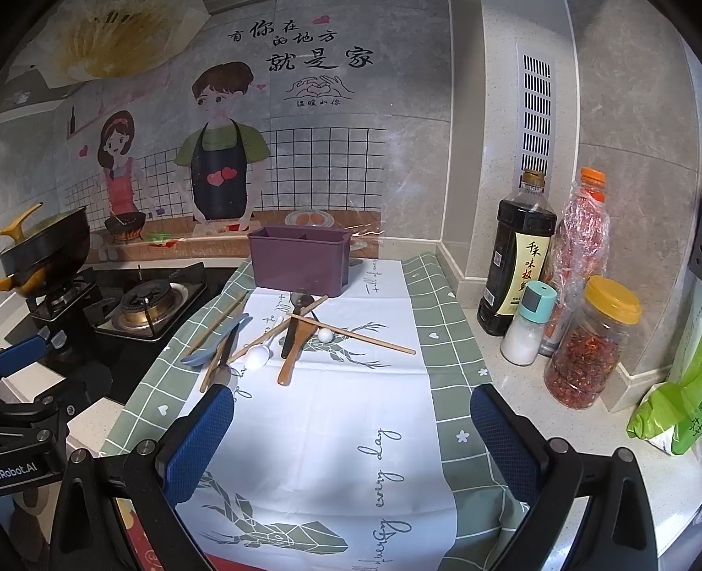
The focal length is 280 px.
**Given 100 cm, is the point at (184, 152) nearer the camera than that?**
Yep.

**Given 20 cm, is the point at (507, 204) nearer the camera than that?**
Nope.

**Given 67 cm, is the point at (475, 214) nearer the camera than that?**
Yep.

**Given 90 cm, is the point at (200, 269) nearer the camera than that?**
Yep.

